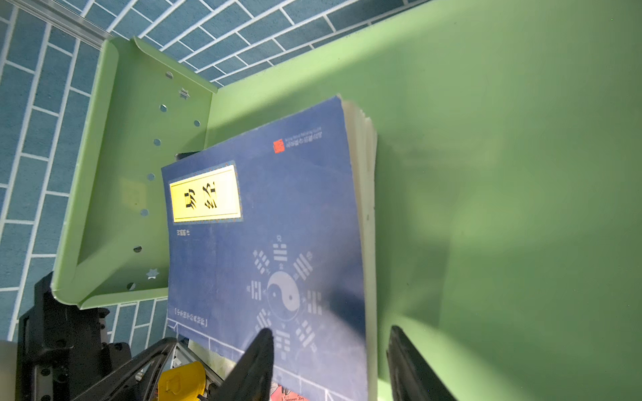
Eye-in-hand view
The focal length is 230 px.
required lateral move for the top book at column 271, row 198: left
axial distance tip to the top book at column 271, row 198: 46 millimeters
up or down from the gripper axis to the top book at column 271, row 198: up
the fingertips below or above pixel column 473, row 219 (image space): below
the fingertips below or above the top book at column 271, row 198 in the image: below
